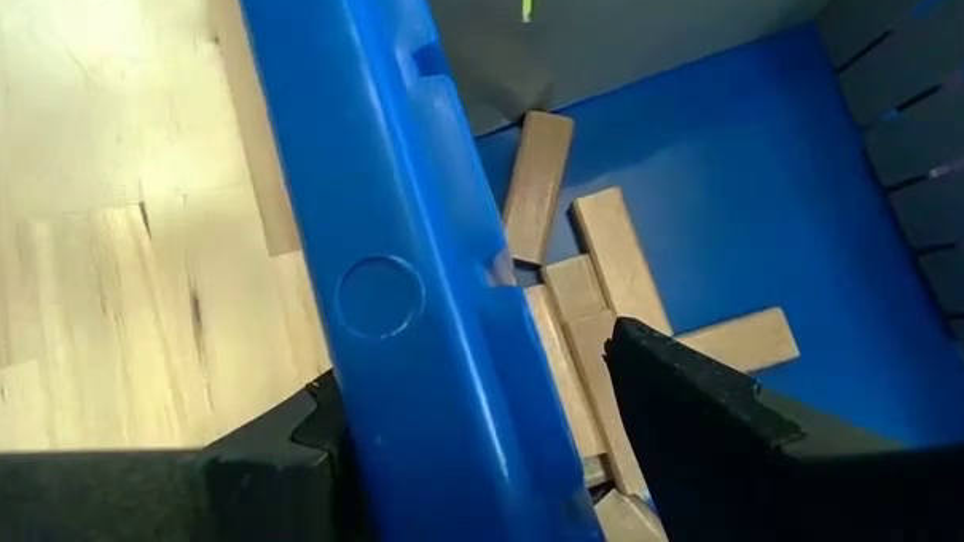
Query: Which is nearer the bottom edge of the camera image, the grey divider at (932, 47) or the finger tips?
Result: The finger tips
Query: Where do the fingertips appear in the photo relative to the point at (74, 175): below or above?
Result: Below
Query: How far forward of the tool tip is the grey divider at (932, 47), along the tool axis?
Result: Approximately 144 mm
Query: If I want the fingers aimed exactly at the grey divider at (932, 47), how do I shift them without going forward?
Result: 189 mm right, 62 mm up
